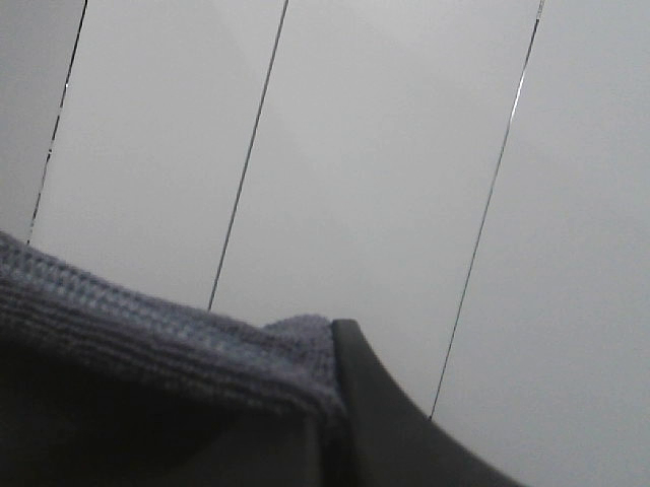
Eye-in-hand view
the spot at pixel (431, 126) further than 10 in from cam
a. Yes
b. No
a. Yes
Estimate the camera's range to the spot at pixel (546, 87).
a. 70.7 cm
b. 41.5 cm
a. 70.7 cm
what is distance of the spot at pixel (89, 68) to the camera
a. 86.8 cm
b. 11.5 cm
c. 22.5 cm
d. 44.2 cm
a. 86.8 cm
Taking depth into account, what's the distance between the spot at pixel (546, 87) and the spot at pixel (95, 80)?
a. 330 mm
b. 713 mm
b. 713 mm
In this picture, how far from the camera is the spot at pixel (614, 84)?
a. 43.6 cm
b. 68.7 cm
b. 68.7 cm
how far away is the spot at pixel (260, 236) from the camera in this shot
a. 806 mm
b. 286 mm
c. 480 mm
a. 806 mm
